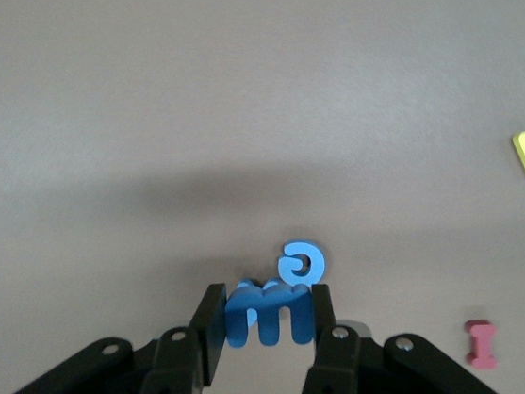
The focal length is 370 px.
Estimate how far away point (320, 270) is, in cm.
24.8
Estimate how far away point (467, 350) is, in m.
0.255
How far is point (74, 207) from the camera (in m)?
0.256
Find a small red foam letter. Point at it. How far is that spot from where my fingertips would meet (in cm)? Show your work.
Where the fingertips would meet: pixel (268, 302), depth: about 16.4 cm
Small red foam letter: pixel (482, 330), depth: about 24.7 cm
Forward = object depth - fingertip depth = 24.7 - 16.4 = 8.3 cm
Right of the fingertips: about 14.0 cm
Down from the fingertips: about 5.0 cm
Total distance = sqrt(forward^2 + right^2 + down^2) = sqrt(8.3^2 + 14.0^2 + 5.0^2) = 17.0 cm
